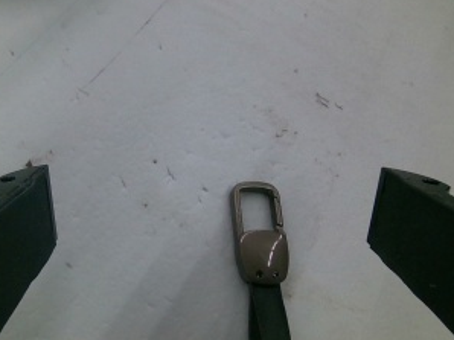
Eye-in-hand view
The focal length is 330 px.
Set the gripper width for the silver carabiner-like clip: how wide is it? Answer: Close to 2.0 centimetres.
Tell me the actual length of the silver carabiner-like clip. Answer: That's around 4.2 centimetres.
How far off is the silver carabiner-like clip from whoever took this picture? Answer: Maybe 13.2 centimetres.
